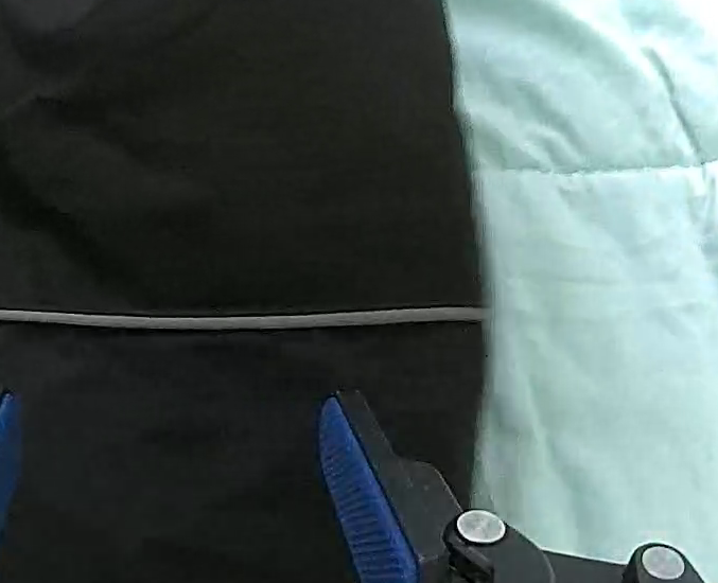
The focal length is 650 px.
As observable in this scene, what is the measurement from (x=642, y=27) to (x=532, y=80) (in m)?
0.061

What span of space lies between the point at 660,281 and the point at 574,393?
2.17 inches

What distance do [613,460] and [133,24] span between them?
8.41 inches

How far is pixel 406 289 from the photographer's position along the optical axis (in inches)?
7.47

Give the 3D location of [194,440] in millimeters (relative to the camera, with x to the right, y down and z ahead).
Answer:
(-44, 42, 173)

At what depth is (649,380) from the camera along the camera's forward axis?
22.2 centimetres

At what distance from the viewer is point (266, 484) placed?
0.563 feet

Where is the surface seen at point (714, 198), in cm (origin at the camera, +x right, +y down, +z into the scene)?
(14.7, -3.2, 23.4)

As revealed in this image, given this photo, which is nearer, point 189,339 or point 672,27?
point 189,339

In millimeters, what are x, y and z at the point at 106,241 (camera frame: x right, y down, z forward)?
(-73, -14, 178)

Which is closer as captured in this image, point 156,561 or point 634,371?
point 156,561

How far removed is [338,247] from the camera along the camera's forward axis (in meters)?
0.185

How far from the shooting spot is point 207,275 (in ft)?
0.594

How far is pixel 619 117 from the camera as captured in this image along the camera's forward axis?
0.239 m

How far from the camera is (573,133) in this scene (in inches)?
9.38

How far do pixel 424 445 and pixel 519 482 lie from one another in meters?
0.051

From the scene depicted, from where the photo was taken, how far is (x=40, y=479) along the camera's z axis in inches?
6.40

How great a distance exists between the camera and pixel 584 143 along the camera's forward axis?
23.8cm

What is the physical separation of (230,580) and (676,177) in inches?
8.39

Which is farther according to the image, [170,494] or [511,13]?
[511,13]

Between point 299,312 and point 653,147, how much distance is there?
0.159 meters
